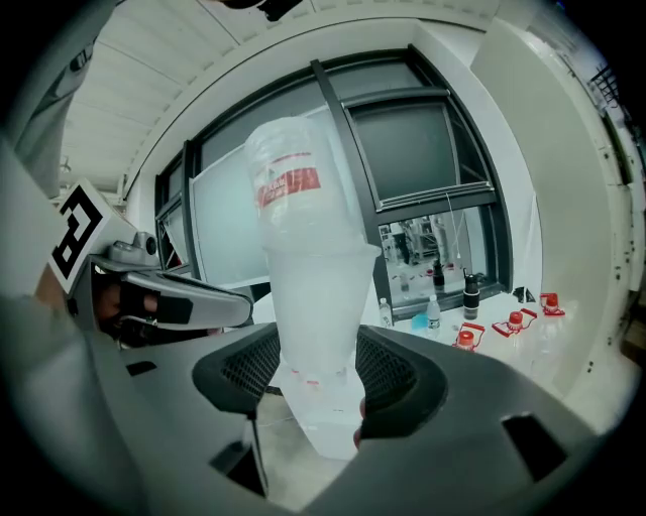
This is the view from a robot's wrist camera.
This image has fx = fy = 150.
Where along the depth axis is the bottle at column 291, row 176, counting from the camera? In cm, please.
approx. 32.0 centimetres
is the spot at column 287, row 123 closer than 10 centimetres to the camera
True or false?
false
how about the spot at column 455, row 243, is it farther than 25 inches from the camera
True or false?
true
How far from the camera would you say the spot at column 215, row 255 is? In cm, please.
approx. 131.0 centimetres
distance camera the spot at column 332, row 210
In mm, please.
approx. 339 millimetres
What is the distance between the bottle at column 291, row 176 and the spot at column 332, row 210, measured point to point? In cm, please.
approx. 12.1 centimetres
